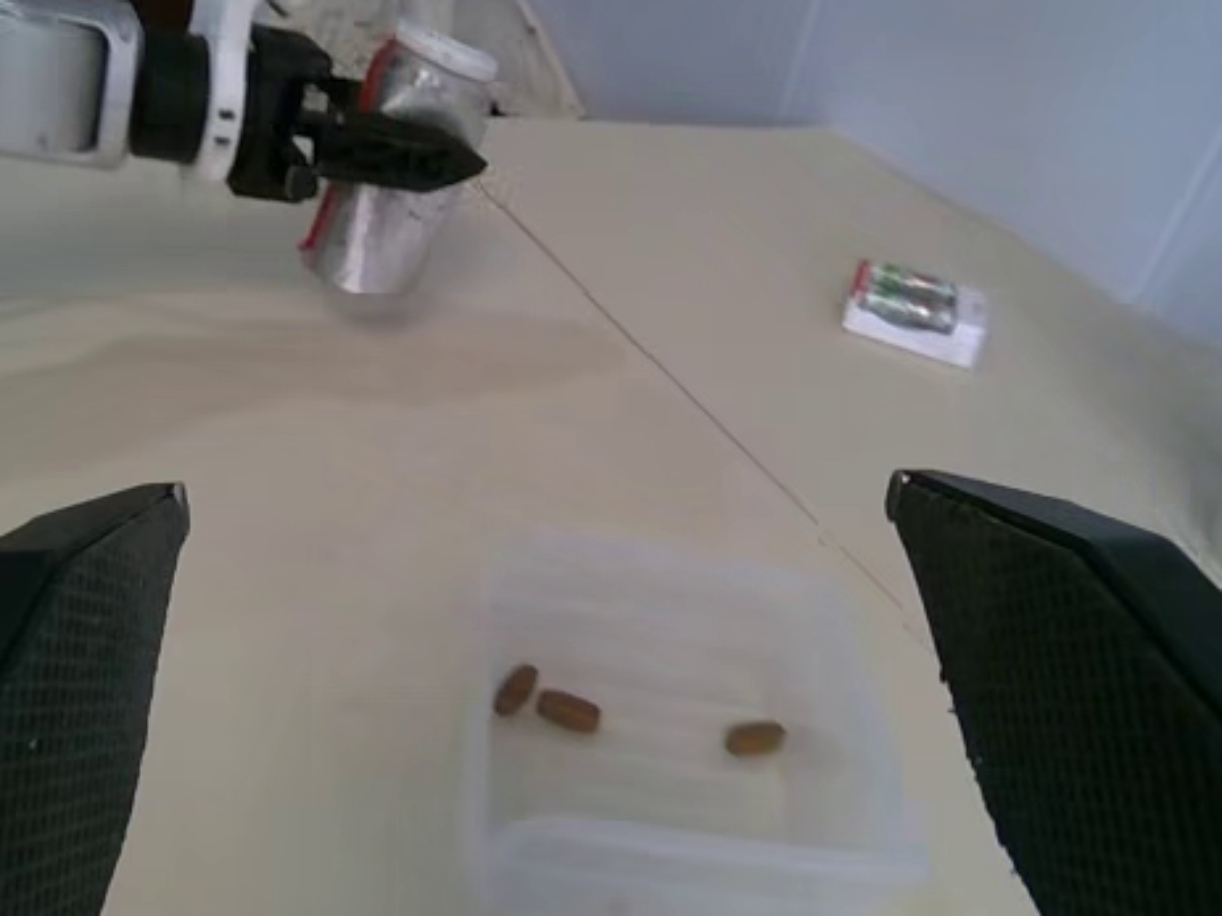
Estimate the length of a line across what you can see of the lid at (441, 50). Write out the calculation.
True size: about 4.3 cm
Opposite edges: (397, 30), (496, 75)
Apparent size = sqrt((496 - 397)^2 + (75 - 30)^2) = 109 px
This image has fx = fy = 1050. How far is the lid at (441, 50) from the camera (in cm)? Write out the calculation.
Depth = focal length * true size / apparent size = 1050 * 4.3 / 109 = 41.4 cm
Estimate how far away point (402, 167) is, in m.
0.413
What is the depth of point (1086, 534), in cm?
7.7
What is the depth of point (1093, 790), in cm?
7.2
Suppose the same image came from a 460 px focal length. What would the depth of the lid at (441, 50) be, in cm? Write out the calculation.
Depth = focal length * true size / apparent size = 460 * 4.3 / 109 = 18.1 cm
